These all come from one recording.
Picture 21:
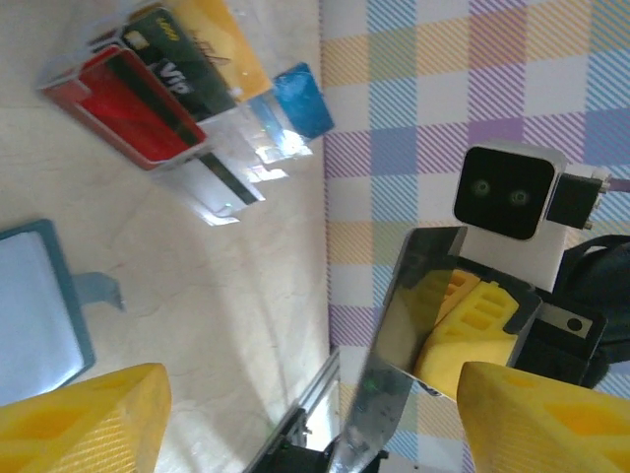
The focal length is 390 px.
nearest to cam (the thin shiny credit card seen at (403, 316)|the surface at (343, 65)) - The thin shiny credit card seen at (403, 316).
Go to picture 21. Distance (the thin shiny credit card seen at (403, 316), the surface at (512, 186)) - 10.7cm.
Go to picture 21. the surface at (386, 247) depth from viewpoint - 75.9cm.
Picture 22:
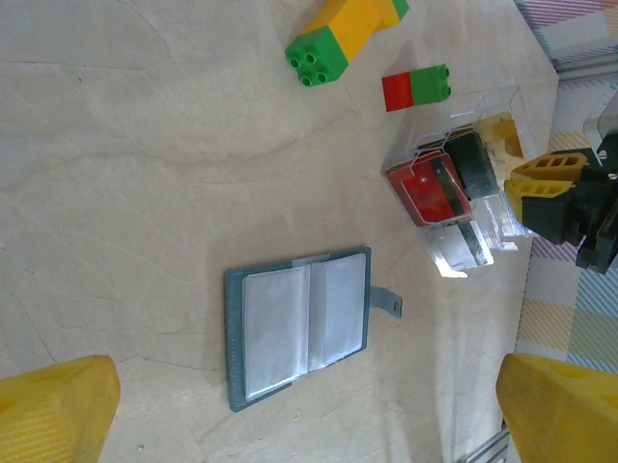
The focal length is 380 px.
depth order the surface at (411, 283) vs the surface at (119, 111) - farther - The surface at (411, 283).
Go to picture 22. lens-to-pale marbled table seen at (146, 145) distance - 21.5cm.
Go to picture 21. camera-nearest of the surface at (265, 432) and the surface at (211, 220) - The surface at (211, 220).
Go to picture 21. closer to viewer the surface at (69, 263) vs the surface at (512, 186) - The surface at (512, 186).
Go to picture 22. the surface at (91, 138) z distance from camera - 19.5cm.
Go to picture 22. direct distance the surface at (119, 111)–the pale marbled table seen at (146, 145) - 2.2cm.
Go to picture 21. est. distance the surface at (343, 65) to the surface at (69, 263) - 64.3cm.
